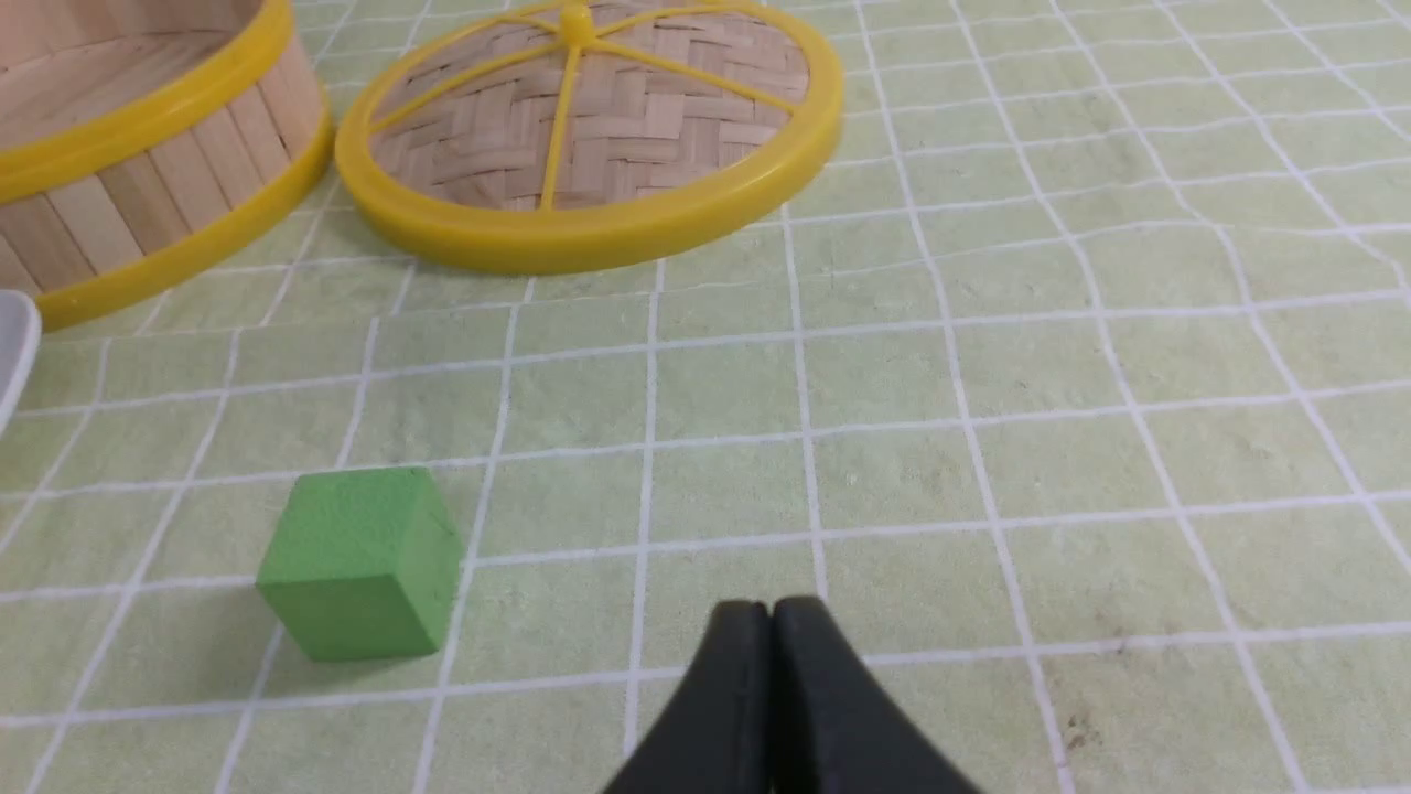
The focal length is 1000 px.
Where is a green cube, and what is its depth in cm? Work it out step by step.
Pixel: (355, 582)
Endpoints: (259, 570), (459, 559)
Apparent size = √((459 - 259)² + (570 - 559)²) = 200 px
Actual size ≈ 4.9 cm
Depth = focal length × actual size / apparent size = 1000 × 4.9 / 200 = 24.5 cm
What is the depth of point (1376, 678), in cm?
22.6
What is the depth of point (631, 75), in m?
0.41
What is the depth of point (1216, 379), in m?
0.30
